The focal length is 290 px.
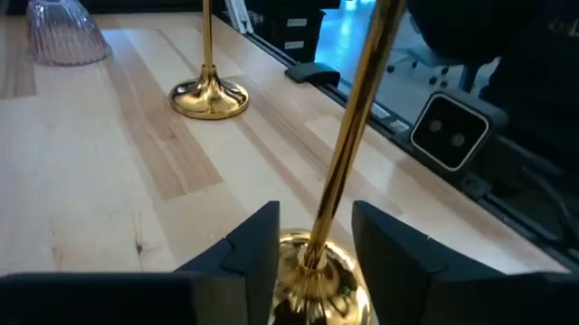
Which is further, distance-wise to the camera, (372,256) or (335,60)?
(335,60)

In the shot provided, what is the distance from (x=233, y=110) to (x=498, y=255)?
0.212 meters

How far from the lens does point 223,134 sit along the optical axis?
0.745 feet

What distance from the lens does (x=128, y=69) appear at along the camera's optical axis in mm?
289

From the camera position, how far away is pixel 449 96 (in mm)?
200

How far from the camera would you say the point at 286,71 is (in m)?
0.322

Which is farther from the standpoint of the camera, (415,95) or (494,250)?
(415,95)

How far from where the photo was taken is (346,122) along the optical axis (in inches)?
3.10

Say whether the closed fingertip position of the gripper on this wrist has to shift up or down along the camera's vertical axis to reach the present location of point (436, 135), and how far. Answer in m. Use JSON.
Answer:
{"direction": "up", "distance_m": 0.041}

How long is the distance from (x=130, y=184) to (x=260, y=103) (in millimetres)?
137

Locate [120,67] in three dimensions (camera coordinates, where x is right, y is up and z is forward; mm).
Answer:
(-171, 99, 292)

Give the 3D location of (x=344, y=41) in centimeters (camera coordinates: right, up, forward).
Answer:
(56.2, 131.8, 311.1)

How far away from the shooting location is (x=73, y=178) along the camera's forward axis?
175 mm

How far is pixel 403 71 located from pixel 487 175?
9.298 feet

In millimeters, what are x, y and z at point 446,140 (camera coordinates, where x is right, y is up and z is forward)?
(111, 18, 208)

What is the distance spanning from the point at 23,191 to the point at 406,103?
237.0 centimetres

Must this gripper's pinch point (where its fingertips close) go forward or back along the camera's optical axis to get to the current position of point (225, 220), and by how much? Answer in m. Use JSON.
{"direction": "forward", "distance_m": 0.057}

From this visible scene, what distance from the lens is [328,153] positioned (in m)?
0.227

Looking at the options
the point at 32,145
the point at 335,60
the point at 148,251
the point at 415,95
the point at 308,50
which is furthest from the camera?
the point at 335,60

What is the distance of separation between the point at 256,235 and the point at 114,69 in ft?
0.946

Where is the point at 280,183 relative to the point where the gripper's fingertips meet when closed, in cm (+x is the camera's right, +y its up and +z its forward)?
(-1.8, 0.7, 8.5)

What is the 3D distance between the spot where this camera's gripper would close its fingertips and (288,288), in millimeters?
35

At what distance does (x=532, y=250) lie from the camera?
0.179 m

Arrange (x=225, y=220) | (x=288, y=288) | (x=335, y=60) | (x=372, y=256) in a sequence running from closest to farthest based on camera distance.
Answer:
(x=372, y=256)
(x=288, y=288)
(x=225, y=220)
(x=335, y=60)

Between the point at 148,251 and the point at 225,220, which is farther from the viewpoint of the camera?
the point at 225,220

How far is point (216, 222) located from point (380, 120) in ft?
0.596

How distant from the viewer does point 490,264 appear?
0.550ft
